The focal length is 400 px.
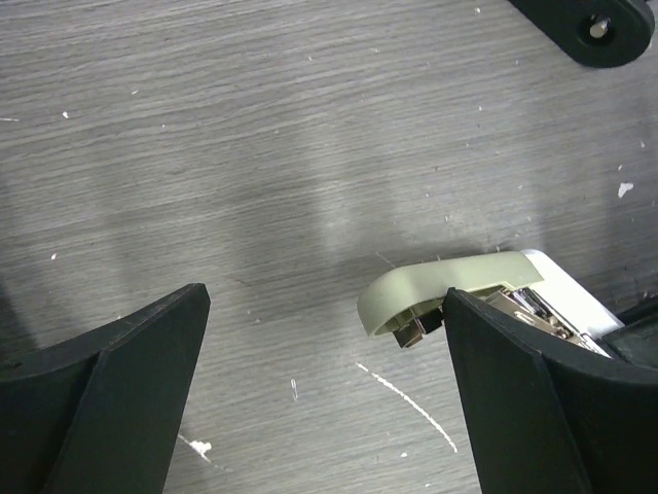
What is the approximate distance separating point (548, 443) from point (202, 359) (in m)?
0.178

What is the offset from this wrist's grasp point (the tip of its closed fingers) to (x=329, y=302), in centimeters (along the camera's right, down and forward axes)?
(0.2, 1.2, 7.0)

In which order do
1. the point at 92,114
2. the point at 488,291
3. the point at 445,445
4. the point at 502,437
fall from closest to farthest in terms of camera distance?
1. the point at 502,437
2. the point at 488,291
3. the point at 92,114
4. the point at 445,445

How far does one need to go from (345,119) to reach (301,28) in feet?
0.174

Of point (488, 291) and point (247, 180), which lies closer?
point (488, 291)

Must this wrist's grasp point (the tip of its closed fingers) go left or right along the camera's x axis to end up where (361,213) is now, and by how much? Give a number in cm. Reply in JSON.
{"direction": "right", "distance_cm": 2.0}

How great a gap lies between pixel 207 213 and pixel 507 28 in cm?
19.2

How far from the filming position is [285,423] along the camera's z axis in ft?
0.726

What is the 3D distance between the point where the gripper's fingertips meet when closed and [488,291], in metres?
0.080

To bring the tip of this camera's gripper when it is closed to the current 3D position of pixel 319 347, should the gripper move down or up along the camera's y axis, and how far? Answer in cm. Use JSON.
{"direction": "down", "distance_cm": 3.7}

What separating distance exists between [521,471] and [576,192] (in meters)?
0.188

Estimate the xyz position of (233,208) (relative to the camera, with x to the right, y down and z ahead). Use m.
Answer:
(-0.050, -0.021, 0.213)

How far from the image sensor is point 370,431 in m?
0.225

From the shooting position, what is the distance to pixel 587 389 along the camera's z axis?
0.067m

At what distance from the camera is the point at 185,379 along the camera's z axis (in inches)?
5.02

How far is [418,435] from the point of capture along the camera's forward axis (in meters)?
0.228

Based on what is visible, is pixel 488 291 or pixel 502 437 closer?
pixel 502 437

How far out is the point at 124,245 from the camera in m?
0.210

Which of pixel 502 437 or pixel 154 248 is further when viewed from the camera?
pixel 154 248

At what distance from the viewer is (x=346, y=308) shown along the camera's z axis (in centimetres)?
22.1

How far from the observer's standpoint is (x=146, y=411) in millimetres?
100

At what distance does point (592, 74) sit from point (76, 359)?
0.900 feet

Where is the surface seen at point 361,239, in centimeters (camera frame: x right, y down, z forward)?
(1.7, -0.5, 21.9)

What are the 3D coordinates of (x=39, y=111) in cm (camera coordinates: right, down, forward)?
(-14.7, -7.0, 20.3)

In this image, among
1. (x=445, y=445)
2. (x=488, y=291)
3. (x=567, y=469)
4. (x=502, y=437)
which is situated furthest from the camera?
(x=445, y=445)

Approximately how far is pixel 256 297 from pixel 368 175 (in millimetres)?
89

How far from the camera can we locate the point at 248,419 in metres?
0.219
